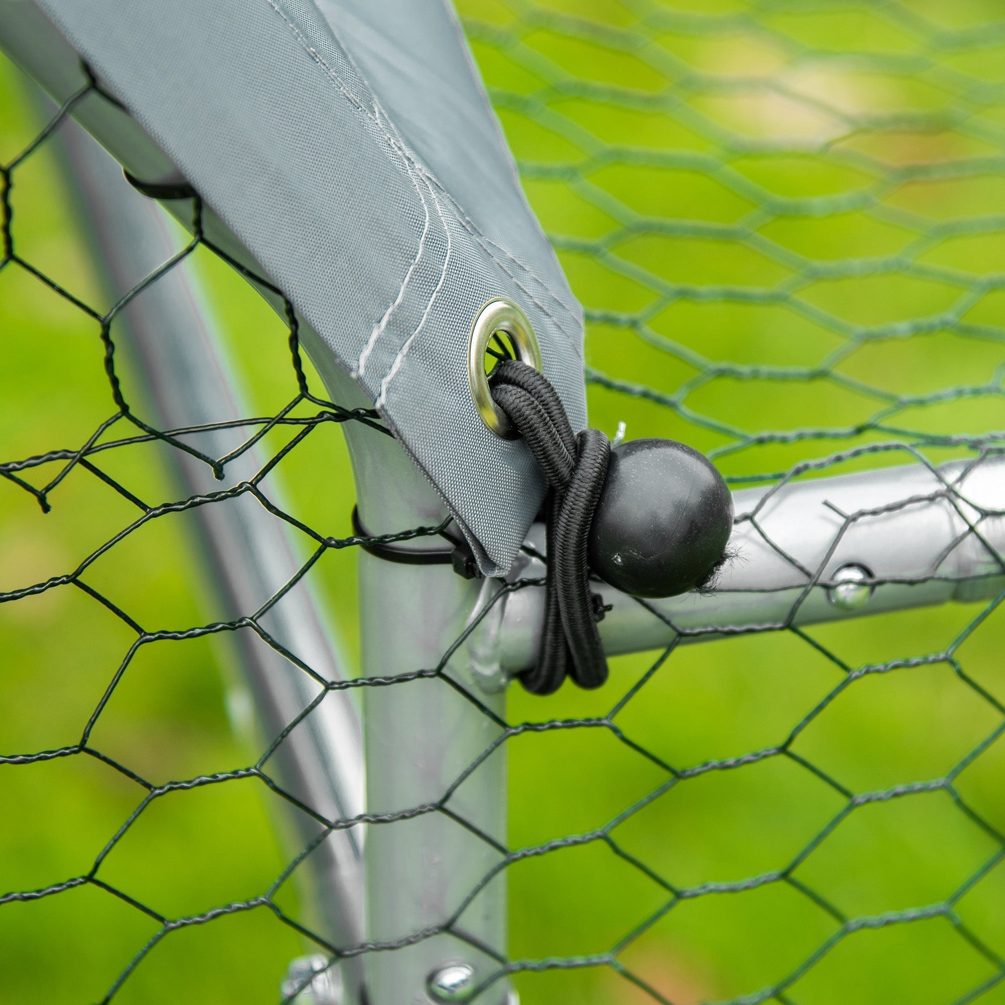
Query: How long is the metal grommet in reality?
Result: About 0.022 m
Query: distance camera the black plastic ball toggle
Result: About 0.299 m
Query: Quick check: width of the black plastic ball toggle?
Result: About 0.028 m
Query: what depth is the black elastic bungee cord at
Result: About 0.302 m
